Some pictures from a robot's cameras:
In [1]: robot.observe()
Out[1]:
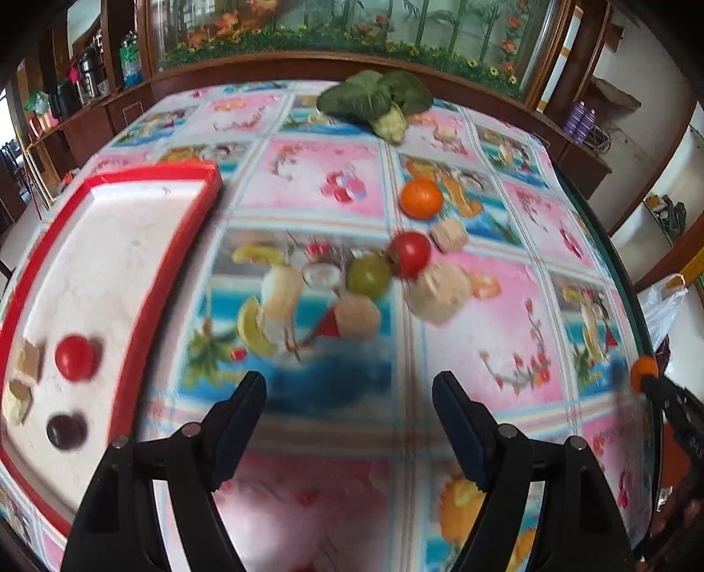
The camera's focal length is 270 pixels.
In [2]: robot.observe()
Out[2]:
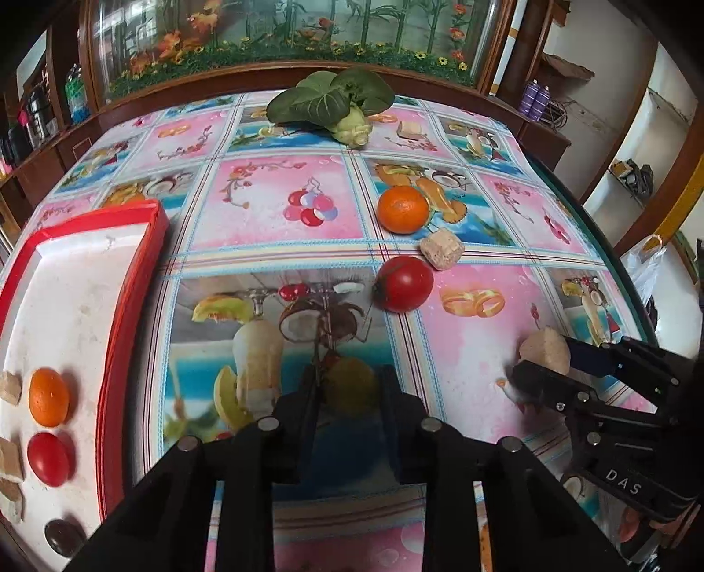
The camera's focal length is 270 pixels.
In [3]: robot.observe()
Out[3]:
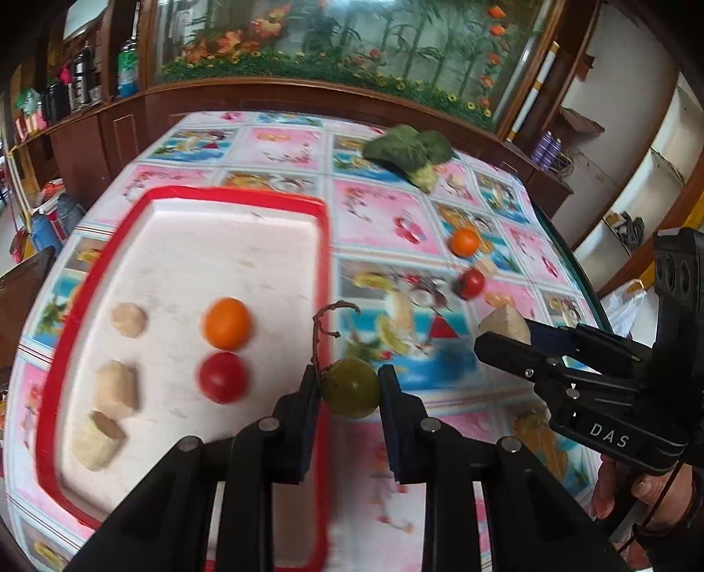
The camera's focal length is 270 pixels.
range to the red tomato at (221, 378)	13.7 cm
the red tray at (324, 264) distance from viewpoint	20.6 cm
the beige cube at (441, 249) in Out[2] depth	15.8 cm
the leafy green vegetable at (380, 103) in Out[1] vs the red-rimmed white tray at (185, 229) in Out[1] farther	the leafy green vegetable
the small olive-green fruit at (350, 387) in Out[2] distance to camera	10.2 cm
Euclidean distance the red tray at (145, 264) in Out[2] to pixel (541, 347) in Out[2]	22.9 cm
